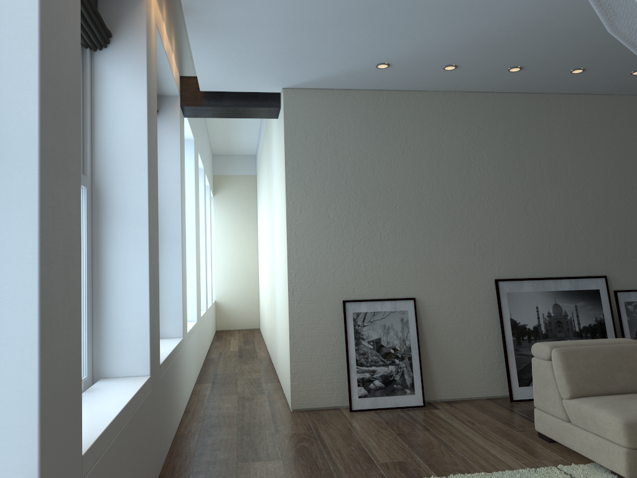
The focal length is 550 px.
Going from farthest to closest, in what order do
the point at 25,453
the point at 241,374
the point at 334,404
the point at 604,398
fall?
the point at 241,374, the point at 334,404, the point at 604,398, the point at 25,453

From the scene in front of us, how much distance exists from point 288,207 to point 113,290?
218cm

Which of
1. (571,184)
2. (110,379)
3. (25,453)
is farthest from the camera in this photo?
(571,184)

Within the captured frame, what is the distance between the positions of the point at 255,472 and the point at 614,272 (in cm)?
412

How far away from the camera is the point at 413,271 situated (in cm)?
527

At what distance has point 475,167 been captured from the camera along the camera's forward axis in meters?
5.43

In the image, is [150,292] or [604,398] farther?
[604,398]

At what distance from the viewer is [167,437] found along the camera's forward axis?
3951mm

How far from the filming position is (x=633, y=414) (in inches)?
126

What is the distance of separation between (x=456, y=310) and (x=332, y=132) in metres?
2.09

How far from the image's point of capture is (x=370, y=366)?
5.03m

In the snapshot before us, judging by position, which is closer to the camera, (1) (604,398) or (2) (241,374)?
(1) (604,398)

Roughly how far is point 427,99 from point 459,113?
1.16 feet

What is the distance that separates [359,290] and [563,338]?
203cm

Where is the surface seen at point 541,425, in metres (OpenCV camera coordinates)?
(1.60, 1.34, 3.97)

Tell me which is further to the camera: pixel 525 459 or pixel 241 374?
pixel 241 374

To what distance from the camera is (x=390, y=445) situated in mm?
3973

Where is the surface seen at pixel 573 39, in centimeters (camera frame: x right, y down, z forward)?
(197, -154, 427)

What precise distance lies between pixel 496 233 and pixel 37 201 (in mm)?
4653

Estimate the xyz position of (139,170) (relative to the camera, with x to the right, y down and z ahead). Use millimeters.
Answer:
(-1083, -415, 3329)

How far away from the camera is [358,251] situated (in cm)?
520

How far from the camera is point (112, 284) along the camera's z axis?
10.7 feet

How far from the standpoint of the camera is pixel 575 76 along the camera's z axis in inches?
201
